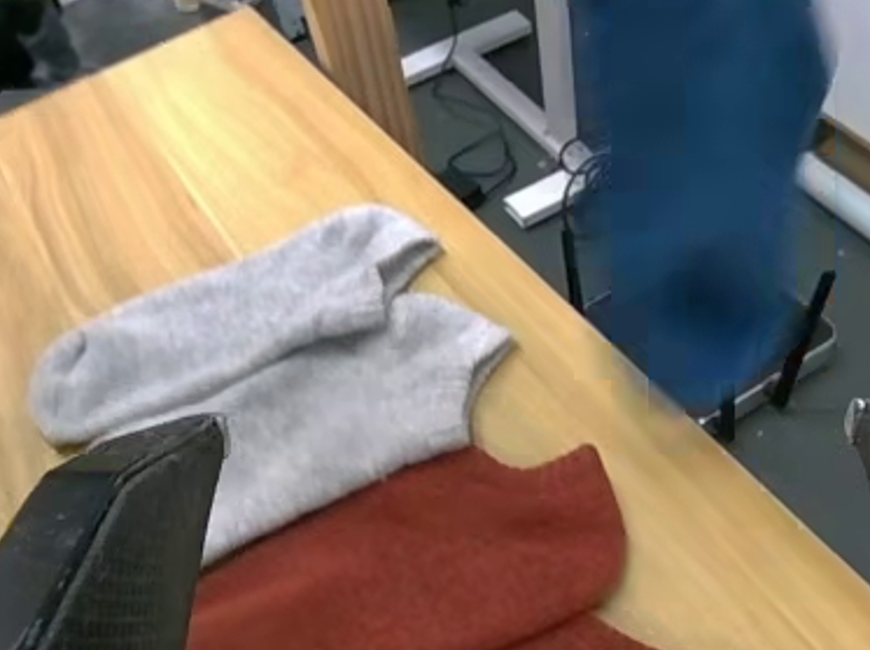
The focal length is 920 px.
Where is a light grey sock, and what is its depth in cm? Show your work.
Pixel: (190, 341)
Endpoints: (32, 408), (433, 237)
Span in the image = sqrt((433 - 32)^2 + (408 - 237)^2) = 436 px
Real span ≈ 18.7 cm
Distance from the camera = focal length * real span / span in the image = 920 * 18.7 / 436 = 39.5 cm
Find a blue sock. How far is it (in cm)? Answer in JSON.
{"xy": [724, 115], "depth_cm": 27.1}
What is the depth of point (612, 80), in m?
0.262
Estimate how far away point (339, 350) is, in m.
0.380
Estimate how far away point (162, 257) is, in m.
0.445
